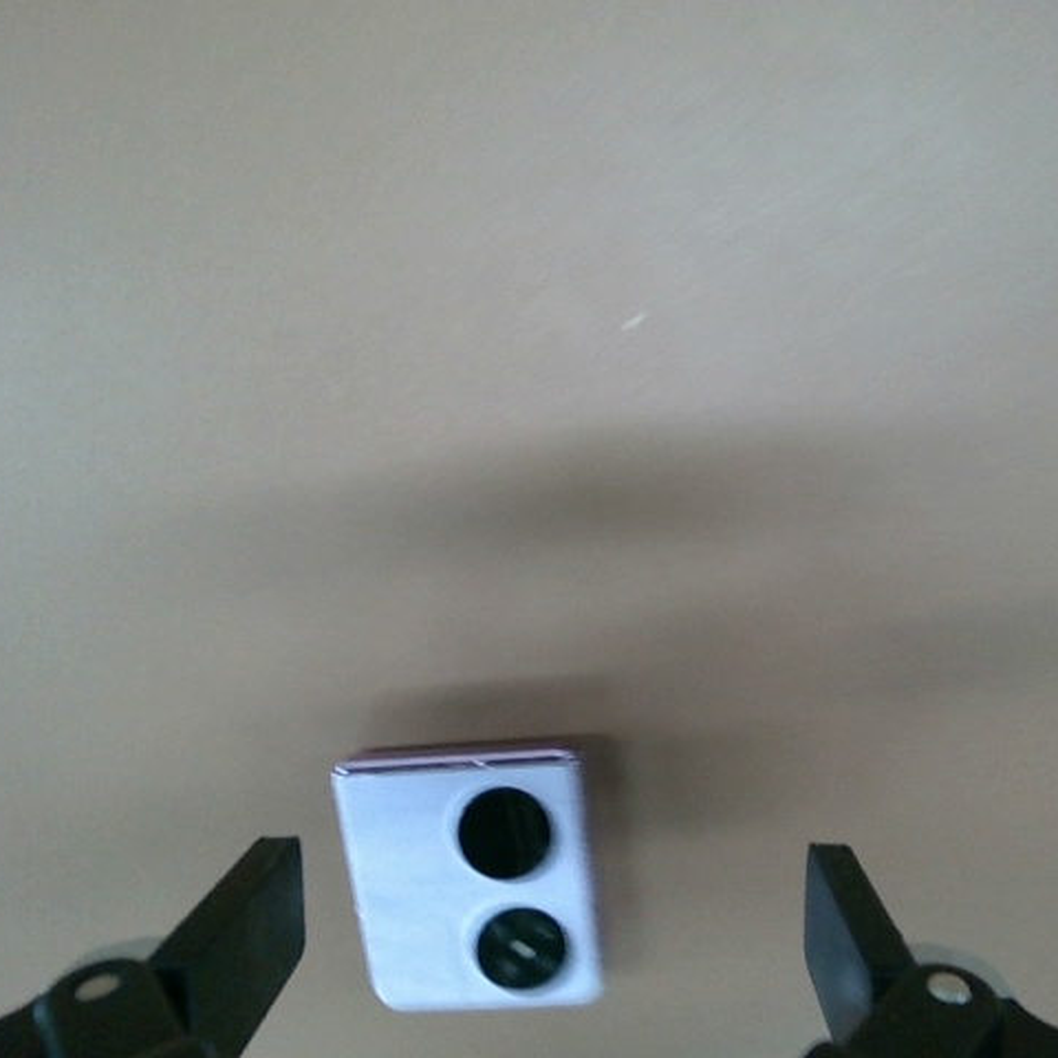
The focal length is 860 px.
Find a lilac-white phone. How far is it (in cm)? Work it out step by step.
Location: (470, 873)
Edges: (353, 892), (590, 868)
Size in the image = sqrt((590 - 353)**2 + (892 - 868)**2) = 238 px
Real size ~ 7.5 cm
Depth = focal length * real size / size in the image = 860 * 7.5 / 238 = 27.1 cm
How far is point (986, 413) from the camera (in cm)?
23.6
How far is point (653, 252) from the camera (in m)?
0.235
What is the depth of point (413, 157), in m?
0.234
